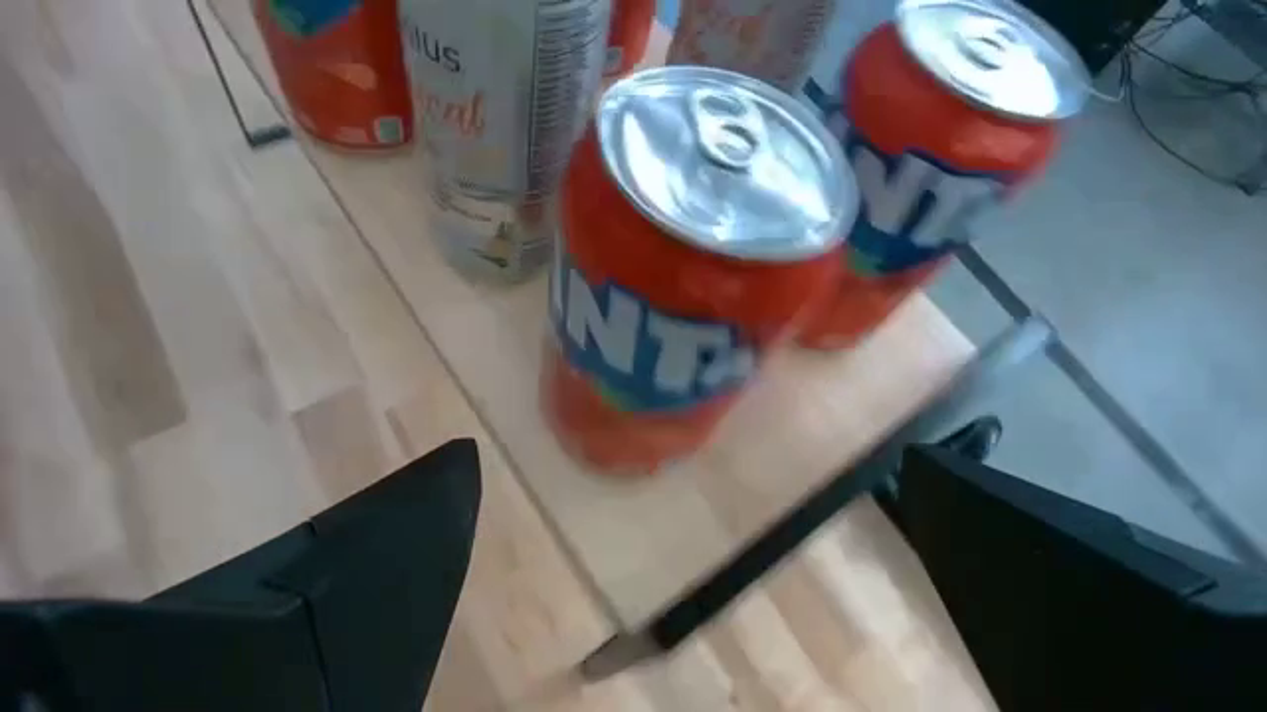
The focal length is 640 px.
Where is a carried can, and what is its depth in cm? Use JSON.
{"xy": [709, 190], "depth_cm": 12.9}
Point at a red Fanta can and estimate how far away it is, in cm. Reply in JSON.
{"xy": [331, 38], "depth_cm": 21.5}
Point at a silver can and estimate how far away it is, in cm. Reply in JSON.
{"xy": [503, 56], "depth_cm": 16.0}
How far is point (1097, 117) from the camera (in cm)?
224.1
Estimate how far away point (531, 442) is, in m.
0.223
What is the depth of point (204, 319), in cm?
37.1
